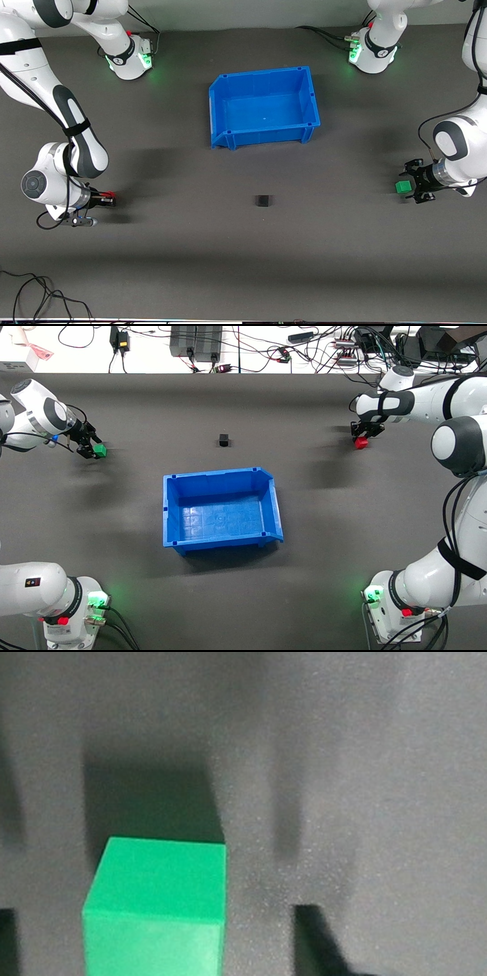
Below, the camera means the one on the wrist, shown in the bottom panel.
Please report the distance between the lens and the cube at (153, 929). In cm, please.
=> 13.3 centimeters
